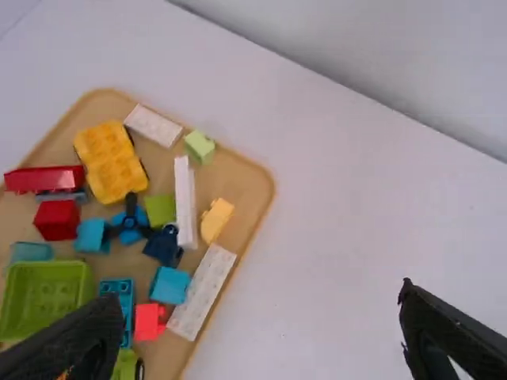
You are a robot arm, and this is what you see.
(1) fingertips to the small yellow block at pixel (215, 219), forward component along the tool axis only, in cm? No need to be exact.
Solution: About 21cm.
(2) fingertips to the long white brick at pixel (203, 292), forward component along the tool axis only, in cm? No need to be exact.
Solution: About 17cm.
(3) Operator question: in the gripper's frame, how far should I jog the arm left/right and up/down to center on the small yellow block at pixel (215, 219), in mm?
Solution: Left by 48mm, down by 97mm.
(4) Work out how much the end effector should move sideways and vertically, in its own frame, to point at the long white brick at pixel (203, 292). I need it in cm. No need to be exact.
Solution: Left by 6cm, down by 16cm.
